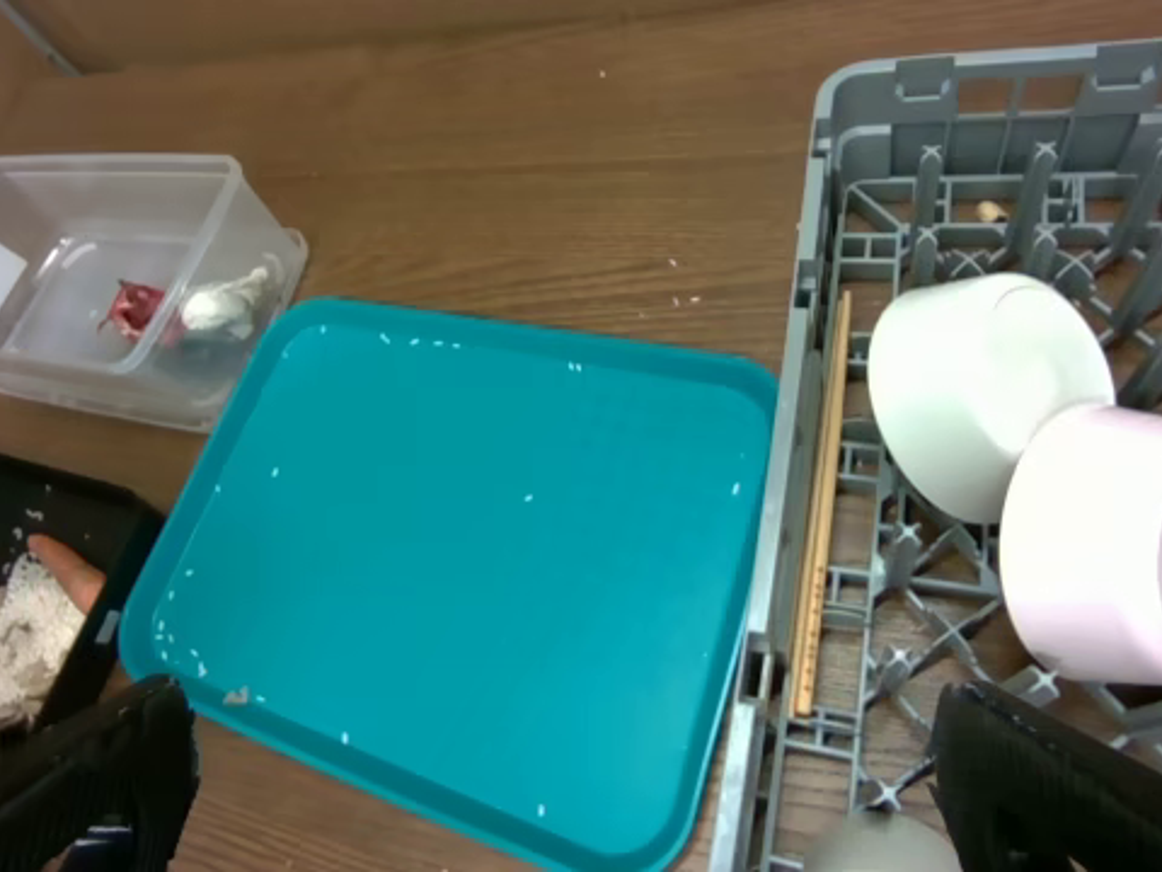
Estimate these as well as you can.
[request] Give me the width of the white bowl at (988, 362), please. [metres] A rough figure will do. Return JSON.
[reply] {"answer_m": 0.11}
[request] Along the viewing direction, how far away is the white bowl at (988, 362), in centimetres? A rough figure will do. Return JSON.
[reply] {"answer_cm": 32}
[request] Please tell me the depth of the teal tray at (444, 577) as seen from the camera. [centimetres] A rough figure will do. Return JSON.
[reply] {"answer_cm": 49}
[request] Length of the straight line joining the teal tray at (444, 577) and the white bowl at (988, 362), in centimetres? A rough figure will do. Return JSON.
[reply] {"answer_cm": 33}
